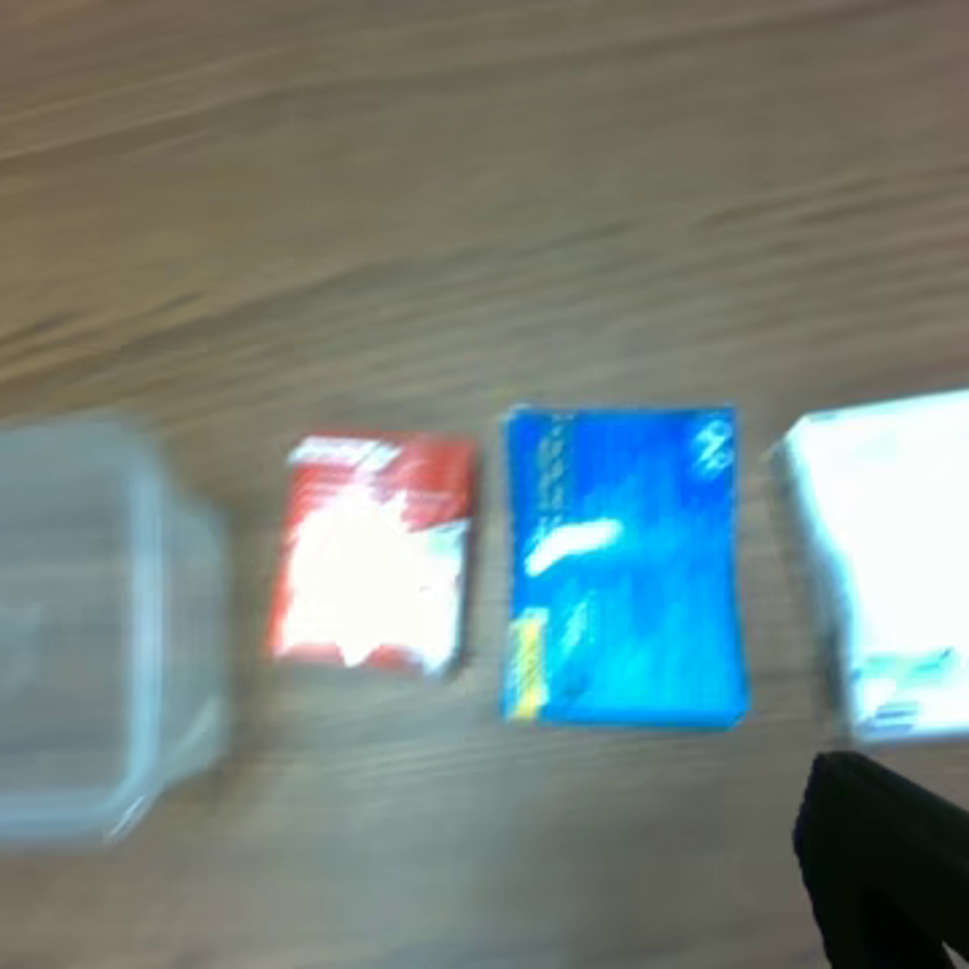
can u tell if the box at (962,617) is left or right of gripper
right
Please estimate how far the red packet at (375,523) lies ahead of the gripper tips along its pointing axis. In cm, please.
22.5
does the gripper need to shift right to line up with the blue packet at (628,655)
Yes.
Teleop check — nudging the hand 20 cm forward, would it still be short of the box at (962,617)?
No.
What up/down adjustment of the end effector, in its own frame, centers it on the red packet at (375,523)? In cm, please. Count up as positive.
-8.2
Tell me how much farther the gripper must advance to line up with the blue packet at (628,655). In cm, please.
18.2
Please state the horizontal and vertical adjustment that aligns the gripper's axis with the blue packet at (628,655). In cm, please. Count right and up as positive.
(8.9, -11.2)
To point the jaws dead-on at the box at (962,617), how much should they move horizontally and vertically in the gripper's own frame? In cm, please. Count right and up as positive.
(19.1, -8.6)
